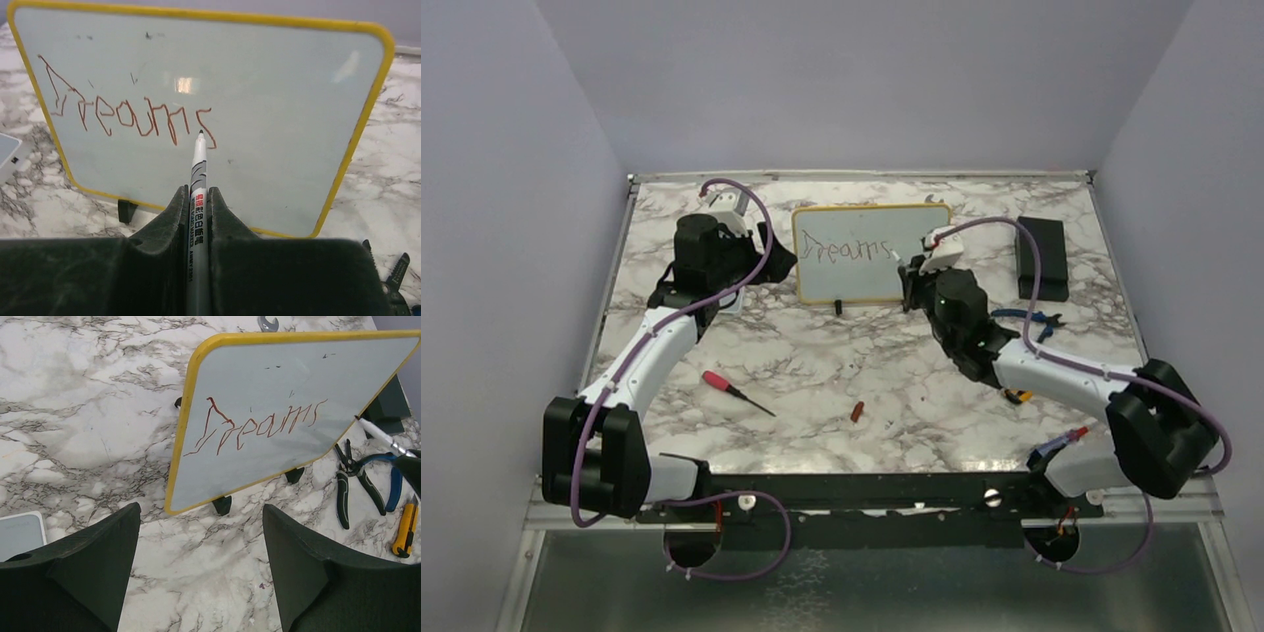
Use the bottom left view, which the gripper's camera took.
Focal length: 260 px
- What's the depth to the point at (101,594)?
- ~9.7 cm
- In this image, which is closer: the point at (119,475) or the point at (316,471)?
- the point at (119,475)
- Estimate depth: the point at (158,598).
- ~29.8 cm
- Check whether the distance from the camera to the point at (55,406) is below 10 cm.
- no
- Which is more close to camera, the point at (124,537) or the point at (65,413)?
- the point at (124,537)
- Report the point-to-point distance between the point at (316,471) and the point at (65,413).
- ~39.4 cm
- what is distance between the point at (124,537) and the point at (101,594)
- ~2.9 cm
